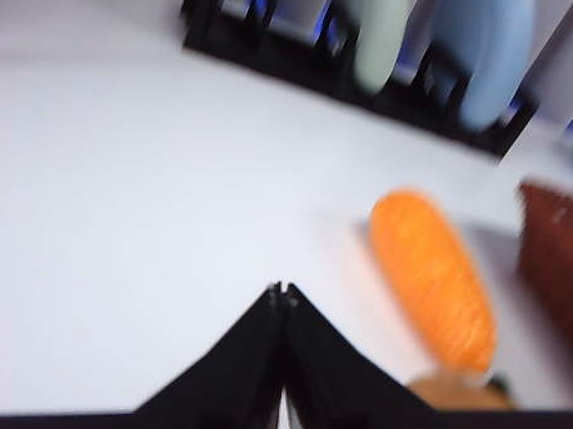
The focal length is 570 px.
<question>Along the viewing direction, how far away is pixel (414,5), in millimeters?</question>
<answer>797 mm</answer>
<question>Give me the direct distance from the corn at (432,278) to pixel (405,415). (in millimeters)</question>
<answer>282 mm</answer>
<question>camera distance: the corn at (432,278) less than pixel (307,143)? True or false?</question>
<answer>true</answer>
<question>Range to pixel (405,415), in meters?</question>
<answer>0.061 m</answer>
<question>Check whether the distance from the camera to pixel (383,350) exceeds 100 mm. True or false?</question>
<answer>true</answer>
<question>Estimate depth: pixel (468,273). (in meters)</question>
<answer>0.338 m</answer>
